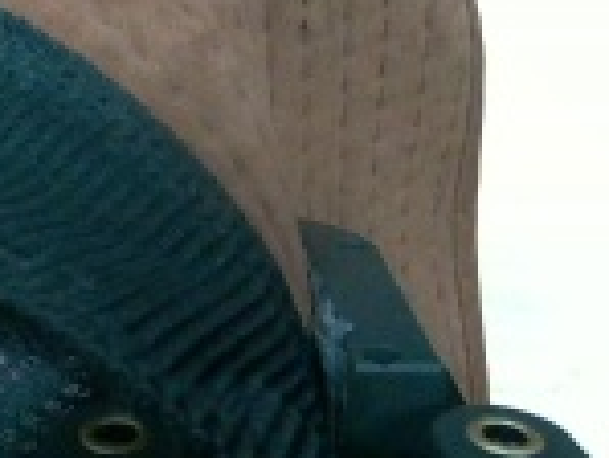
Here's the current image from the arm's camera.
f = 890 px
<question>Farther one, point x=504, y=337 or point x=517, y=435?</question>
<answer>Point x=504, y=337 is the more distant one.</answer>
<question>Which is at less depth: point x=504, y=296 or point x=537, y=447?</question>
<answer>Point x=537, y=447 is nearer the lens.</answer>
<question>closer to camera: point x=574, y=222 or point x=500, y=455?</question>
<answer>Point x=500, y=455 is in front.</answer>
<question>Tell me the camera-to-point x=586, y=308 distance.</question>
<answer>Somewhere near 274 millimeters.</answer>
